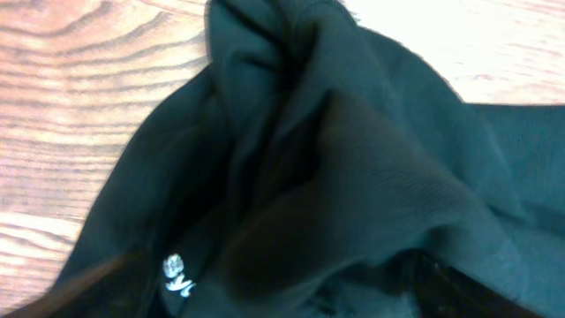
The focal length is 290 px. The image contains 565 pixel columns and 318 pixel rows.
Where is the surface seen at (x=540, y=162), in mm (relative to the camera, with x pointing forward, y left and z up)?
(177, -161, -1)

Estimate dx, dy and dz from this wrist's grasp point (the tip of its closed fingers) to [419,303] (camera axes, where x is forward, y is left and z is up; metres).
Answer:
(-0.009, -0.042, -0.010)

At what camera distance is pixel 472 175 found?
0.168 m

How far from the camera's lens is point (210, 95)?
0.156 m

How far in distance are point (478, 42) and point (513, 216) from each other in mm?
110

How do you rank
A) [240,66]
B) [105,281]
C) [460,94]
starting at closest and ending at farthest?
[105,281] < [240,66] < [460,94]

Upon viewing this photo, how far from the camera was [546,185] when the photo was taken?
17.9 cm

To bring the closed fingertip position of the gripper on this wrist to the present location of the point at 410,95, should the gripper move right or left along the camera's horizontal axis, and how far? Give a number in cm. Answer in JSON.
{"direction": "right", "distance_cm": 7.4}

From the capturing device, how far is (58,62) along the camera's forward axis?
154 millimetres

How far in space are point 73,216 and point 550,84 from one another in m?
0.296

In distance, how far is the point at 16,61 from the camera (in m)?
0.153

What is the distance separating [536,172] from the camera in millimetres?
178

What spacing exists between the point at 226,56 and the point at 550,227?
223mm

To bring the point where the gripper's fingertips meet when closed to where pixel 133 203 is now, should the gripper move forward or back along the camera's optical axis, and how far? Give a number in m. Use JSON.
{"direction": "forward", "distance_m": 0.047}

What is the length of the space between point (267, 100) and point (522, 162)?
16.3cm

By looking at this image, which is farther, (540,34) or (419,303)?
(540,34)

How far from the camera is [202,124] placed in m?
0.151

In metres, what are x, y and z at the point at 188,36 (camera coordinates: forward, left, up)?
(0.160, 0.053, 0.069)

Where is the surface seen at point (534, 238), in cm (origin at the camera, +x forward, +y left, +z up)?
(17.7, -15.6, -4.9)

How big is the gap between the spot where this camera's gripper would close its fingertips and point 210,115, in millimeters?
89

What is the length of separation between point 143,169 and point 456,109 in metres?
0.176

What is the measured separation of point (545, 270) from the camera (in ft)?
0.579

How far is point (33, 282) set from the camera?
15.6 centimetres

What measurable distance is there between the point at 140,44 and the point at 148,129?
4.8 cm

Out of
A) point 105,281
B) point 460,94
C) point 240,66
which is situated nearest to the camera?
point 105,281

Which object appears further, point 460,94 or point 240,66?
point 460,94

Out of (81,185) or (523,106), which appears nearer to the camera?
(81,185)
